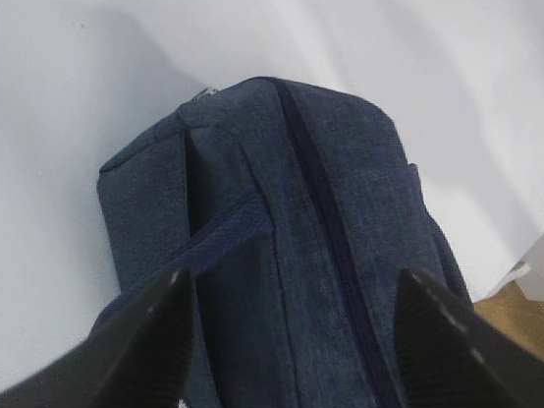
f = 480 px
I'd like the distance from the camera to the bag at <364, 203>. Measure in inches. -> 8.5 in.
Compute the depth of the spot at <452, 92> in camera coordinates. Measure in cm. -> 49.2 cm.
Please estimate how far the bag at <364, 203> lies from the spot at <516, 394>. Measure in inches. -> 5.9 in.
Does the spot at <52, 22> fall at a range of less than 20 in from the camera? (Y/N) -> Y.
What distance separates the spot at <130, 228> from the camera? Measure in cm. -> 28.5 cm.
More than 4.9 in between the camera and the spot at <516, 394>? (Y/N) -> N.
